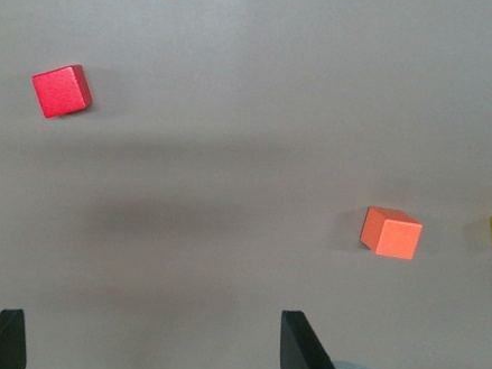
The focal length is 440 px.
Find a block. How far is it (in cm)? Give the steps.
Position in the image: (391, 232)
Endpoints: (385, 255), (396, 210)
Apparent size = sqrt((396 - 385)^2 + (255 - 210)^2) = 46 px
Actual size ≈ 6.1 cm
Distance = focal length * actual size / apparent size = 440 * 6.1 / 46 = 58.3 cm
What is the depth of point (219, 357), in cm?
62.8
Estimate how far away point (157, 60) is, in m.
0.53
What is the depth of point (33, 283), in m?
0.59
